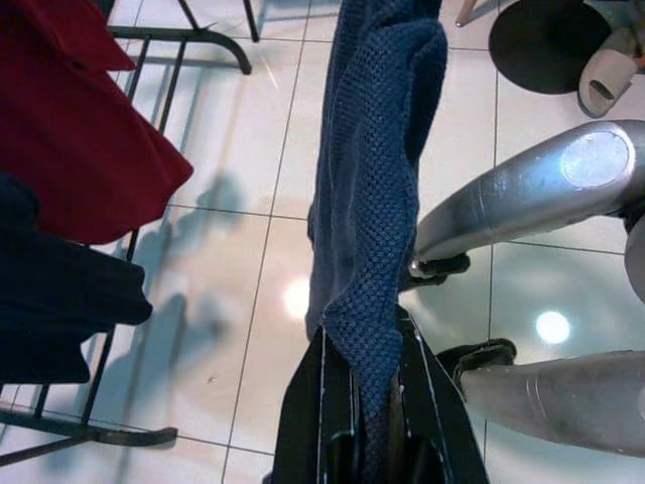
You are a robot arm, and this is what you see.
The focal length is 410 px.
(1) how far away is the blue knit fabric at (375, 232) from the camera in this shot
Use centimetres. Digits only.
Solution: 7.6
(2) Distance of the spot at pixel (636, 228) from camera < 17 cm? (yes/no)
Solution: no
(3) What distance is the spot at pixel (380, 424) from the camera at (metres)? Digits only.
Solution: 0.071
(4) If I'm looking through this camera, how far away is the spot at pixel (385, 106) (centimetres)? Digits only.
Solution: 8.1
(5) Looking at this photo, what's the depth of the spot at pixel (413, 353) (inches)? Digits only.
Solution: 3.0
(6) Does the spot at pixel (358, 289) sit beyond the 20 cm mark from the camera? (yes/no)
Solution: no
